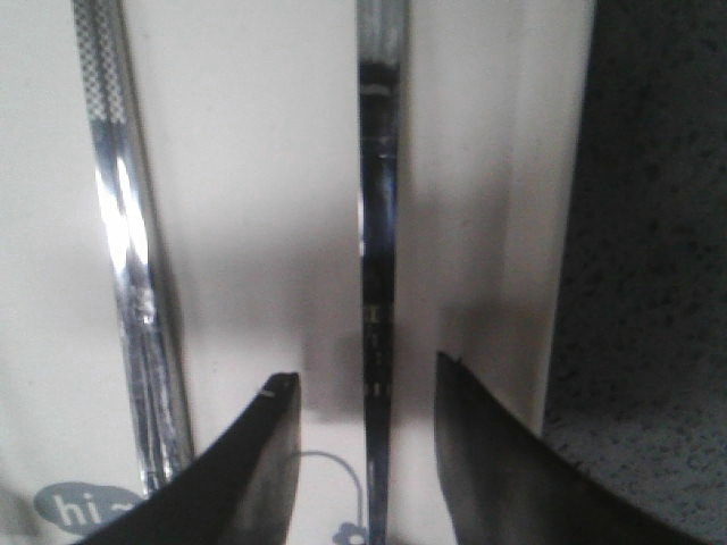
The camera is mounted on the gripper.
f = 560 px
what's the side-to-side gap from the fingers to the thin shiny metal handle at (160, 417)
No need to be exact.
2 in left

